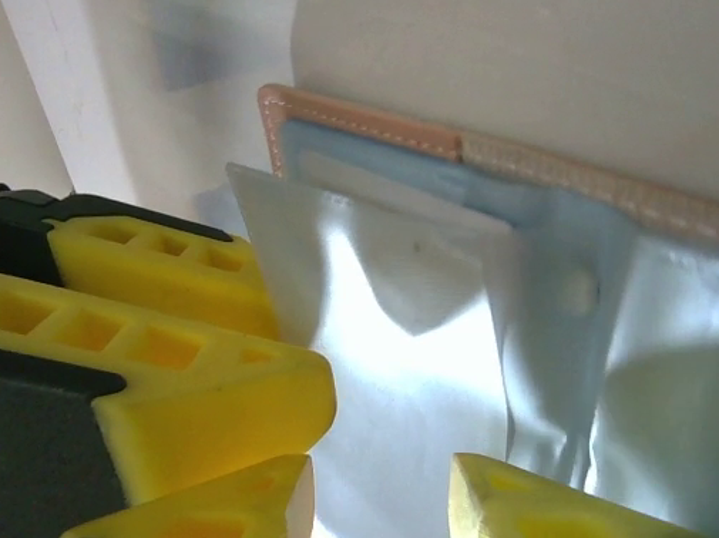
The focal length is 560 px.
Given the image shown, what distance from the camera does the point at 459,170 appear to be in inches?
3.33

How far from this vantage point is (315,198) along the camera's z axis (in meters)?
0.109

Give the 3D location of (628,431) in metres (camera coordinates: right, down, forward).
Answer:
(0.037, 0.022, 0.075)

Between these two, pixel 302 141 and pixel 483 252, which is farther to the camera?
pixel 302 141

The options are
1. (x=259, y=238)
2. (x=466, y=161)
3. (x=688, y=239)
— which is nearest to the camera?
(x=688, y=239)

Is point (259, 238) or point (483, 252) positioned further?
point (259, 238)

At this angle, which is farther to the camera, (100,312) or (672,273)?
(100,312)

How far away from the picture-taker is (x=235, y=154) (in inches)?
6.39

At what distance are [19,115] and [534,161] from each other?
1.870 feet

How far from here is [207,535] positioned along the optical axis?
0.232 feet

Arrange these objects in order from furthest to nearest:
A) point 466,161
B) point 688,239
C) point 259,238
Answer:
point 259,238, point 466,161, point 688,239

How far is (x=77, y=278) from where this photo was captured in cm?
11.7

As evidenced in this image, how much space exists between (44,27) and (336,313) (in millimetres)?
330

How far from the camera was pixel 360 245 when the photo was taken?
0.352ft

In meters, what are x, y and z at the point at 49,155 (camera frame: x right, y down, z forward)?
(-0.298, -0.109, 0.545)

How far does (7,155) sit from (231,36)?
49.5cm

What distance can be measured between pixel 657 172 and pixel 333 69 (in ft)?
0.209

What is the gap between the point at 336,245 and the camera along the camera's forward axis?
0.111 meters

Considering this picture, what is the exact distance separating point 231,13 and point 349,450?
0.362 feet

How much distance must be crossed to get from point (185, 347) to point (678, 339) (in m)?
0.071

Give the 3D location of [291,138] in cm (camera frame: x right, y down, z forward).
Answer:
(-1.5, -2.9, 12.7)

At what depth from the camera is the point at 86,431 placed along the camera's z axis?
0.073m

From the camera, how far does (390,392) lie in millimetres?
123
